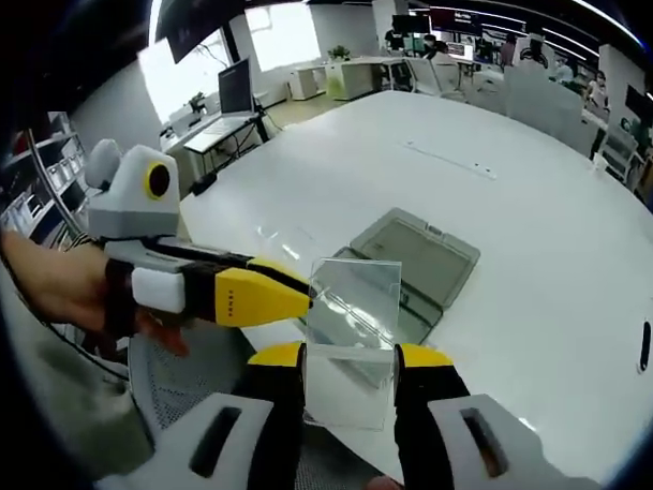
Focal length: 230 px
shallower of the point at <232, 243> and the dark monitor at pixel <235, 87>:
The point at <232, 243>
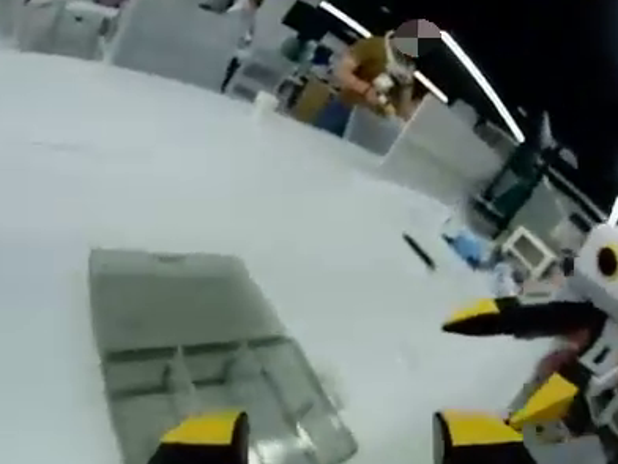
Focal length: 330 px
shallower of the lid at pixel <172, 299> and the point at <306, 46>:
The lid at pixel <172, 299>
